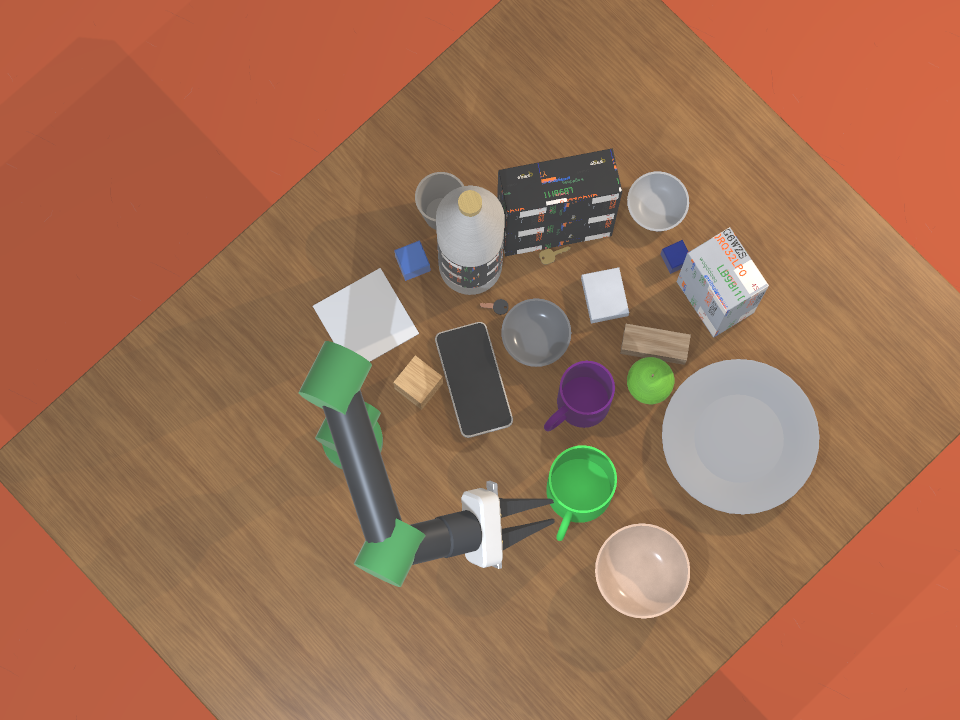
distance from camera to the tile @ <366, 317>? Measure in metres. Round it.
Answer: 3.0 m.
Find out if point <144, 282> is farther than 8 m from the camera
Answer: No.
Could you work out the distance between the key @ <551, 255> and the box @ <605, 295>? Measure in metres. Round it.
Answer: 0.1 m.
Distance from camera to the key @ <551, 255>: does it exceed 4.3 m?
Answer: No.
